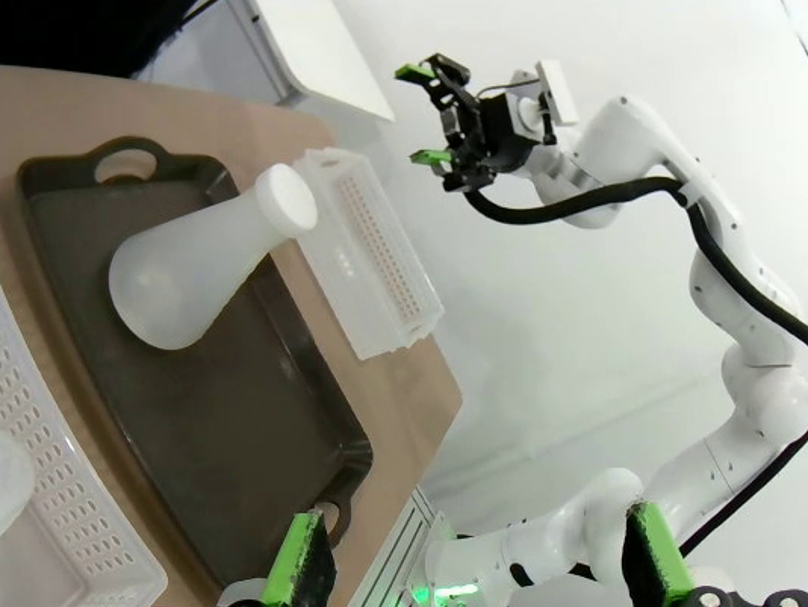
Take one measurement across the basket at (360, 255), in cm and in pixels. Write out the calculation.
True span ~ 28.2 cm
Edge pixels: (308, 152), (406, 345)
Span in the image = sqrt((406 - 308)**2 + (345 - 152)**2) = 216 px
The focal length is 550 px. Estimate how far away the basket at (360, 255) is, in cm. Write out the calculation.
Depth = focal length * true span / span in the image = 550 * 28.2 / 216 = 71.8 cm
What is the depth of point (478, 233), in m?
1.499
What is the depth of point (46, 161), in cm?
31.6
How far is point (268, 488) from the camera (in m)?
0.461
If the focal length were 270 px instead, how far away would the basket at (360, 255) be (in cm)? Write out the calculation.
Depth = focal length * true span / span in the image = 270 * 28.2 / 216 = 35.2 cm
